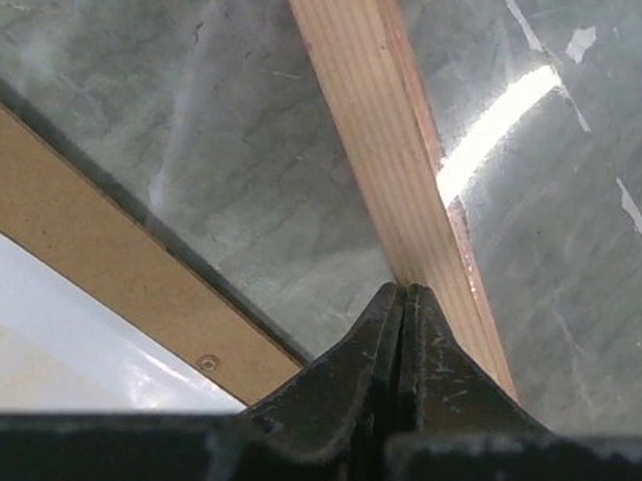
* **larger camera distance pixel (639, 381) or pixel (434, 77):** pixel (639, 381)
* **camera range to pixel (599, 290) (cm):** 18.1
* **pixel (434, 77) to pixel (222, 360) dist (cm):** 8.3
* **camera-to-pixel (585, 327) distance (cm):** 18.6
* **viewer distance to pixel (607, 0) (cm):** 14.4
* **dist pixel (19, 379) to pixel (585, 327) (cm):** 14.2
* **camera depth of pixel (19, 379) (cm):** 16.7
